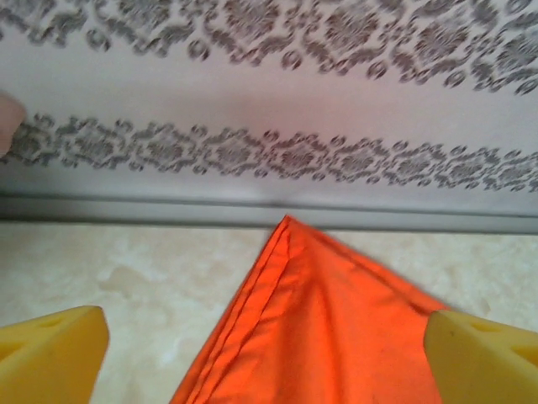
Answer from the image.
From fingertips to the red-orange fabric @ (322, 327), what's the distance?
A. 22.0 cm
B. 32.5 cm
A.
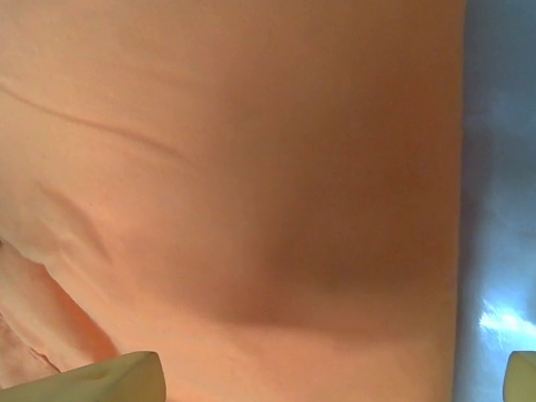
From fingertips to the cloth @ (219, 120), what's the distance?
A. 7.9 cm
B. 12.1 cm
A.
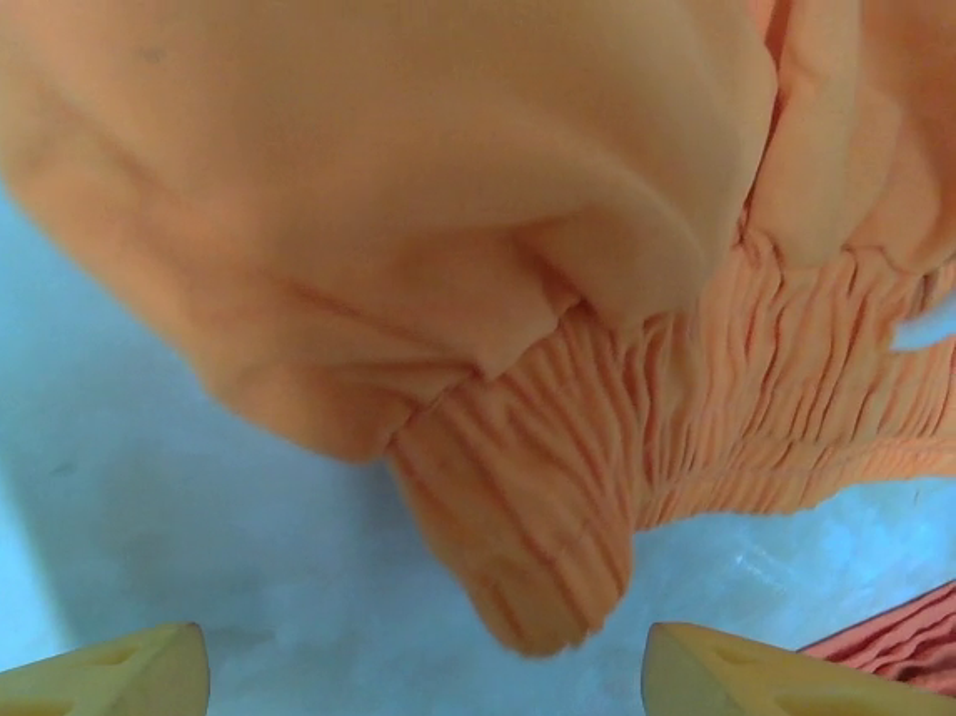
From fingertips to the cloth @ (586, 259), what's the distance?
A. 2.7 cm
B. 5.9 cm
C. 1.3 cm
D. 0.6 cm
B.
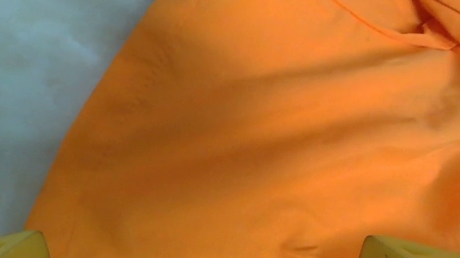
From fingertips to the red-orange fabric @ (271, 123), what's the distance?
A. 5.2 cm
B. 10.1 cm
B.
